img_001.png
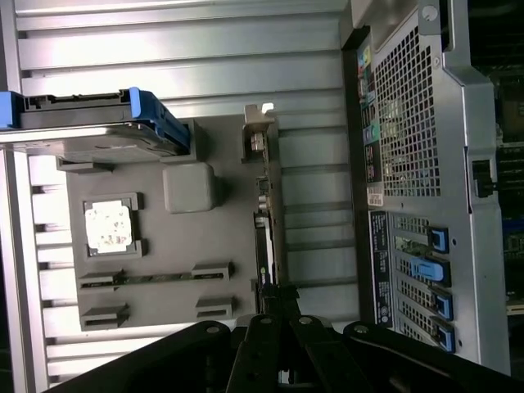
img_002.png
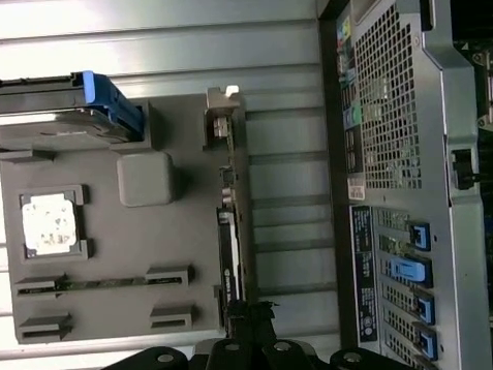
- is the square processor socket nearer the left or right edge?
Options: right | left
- left
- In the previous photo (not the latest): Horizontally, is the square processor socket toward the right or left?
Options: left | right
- left
